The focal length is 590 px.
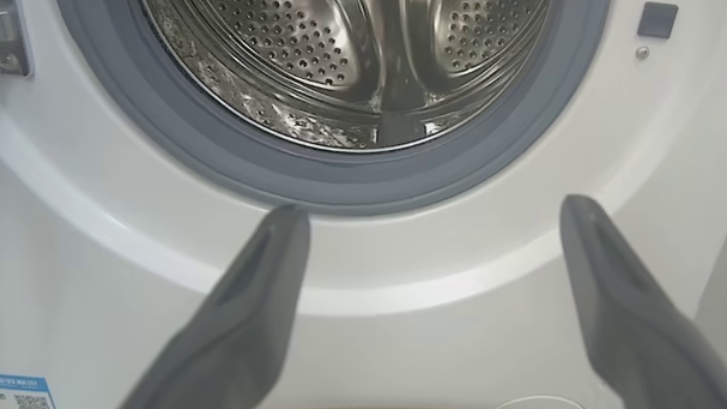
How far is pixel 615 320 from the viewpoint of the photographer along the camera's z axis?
0.080 meters

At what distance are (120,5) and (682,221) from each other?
39.9 cm

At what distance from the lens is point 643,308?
0.252 ft

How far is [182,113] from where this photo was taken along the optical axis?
40.8cm

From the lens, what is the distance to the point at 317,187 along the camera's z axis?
42.4 centimetres

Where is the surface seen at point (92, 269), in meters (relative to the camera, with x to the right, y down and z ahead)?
(-0.186, 0.044, 0.447)

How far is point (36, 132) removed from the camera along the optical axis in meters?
0.409

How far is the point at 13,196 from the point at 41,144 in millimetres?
37

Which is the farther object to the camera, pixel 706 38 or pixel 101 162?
pixel 101 162

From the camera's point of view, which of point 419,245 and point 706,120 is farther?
point 419,245

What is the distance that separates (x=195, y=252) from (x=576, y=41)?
0.306 meters

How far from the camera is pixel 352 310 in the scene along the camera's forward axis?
18.09 inches

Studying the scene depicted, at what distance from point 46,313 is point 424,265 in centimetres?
27.8

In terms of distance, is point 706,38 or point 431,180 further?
point 431,180

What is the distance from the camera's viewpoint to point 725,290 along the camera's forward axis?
2.672ft

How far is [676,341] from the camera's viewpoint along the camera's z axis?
0.234ft

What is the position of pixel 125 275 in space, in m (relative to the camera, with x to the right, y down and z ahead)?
(-0.165, 0.049, 0.448)

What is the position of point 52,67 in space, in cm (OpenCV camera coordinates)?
(-19.0, -8.5, 38.6)

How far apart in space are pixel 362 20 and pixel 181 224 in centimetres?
34.8

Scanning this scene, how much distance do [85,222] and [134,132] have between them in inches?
2.90

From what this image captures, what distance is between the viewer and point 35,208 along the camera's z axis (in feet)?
1.382
